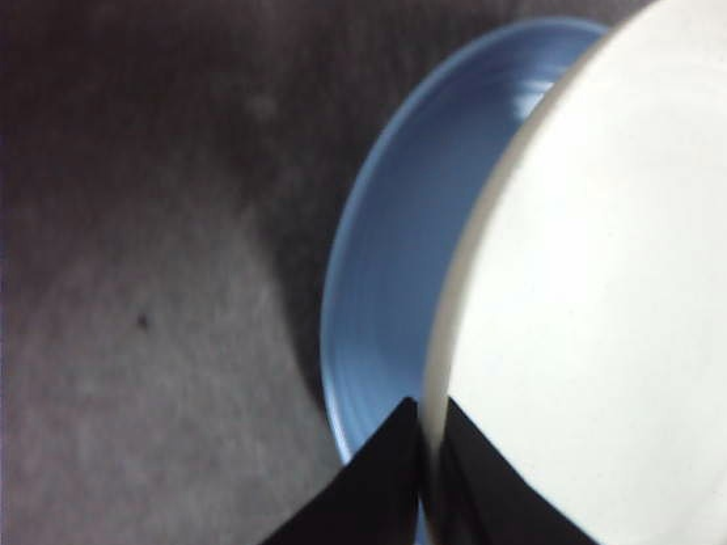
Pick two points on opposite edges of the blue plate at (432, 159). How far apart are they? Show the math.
Real size ≈ 13.5 cm
Edge pixels: (326, 408), (521, 22)
Apparent size = √((521 - 326)² + (408 - 22)²) = 432 px
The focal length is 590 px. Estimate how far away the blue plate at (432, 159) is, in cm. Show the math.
Depth = focal length · real size / apparent size = 590 · 13.5 / 432 = 18.4 cm
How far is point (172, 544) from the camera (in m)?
0.179
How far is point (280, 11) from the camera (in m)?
0.176
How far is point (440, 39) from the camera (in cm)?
20.6
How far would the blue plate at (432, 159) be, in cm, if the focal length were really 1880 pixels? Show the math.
Depth = focal length · real size / apparent size = 1880 · 13.5 / 432 = 58.8 cm
